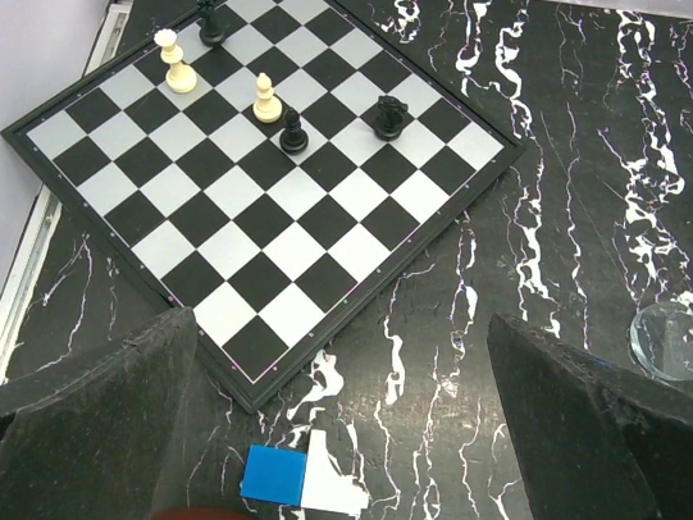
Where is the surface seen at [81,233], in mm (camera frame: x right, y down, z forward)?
(-218, -22, 410)

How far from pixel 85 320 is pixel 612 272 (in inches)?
16.85

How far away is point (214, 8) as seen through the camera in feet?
1.551

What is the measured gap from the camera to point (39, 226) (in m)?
0.434

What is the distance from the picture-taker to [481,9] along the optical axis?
0.513 meters

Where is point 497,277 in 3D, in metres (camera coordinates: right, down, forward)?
(0.124, 0.014, 0.412)

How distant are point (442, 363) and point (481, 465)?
77 millimetres

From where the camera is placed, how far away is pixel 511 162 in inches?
16.70

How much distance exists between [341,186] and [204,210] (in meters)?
0.111

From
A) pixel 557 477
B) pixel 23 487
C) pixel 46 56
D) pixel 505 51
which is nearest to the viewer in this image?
pixel 23 487

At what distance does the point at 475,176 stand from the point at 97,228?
0.308m

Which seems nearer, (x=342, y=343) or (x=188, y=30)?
(x=342, y=343)

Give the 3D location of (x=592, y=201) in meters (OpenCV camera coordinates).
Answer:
(0.217, -0.051, 0.440)

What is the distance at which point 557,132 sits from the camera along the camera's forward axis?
0.464 m

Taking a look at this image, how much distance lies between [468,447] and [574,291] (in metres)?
0.156

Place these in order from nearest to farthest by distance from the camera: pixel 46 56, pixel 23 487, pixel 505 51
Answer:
pixel 23 487 → pixel 46 56 → pixel 505 51

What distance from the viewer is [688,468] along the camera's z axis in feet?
0.210

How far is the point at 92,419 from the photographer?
91mm

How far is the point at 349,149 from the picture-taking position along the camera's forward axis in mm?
424

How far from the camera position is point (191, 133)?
16.63 inches

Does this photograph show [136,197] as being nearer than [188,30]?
Yes

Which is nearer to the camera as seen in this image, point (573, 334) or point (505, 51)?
point (573, 334)

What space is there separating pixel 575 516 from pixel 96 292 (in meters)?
0.384
